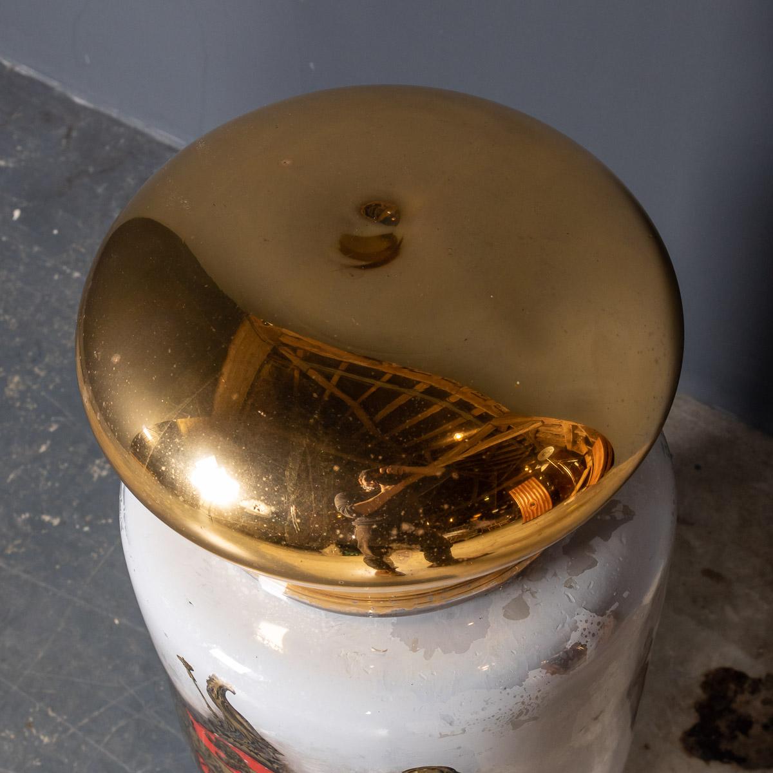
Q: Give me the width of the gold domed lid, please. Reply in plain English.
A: 27.0 centimetres wide.
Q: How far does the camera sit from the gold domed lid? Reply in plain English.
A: I'd say 68.4 centimetres.
